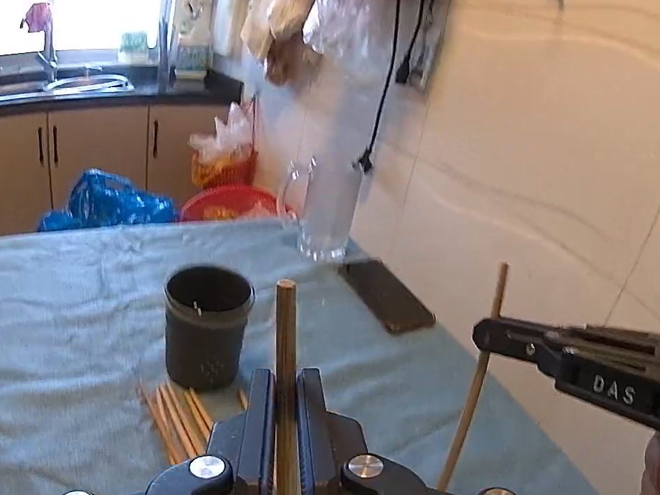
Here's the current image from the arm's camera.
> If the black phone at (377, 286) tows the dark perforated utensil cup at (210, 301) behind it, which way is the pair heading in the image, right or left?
Right.
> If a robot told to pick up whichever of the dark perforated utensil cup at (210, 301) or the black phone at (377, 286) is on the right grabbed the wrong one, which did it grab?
The dark perforated utensil cup.
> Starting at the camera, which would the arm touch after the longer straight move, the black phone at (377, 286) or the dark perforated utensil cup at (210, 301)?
The black phone.
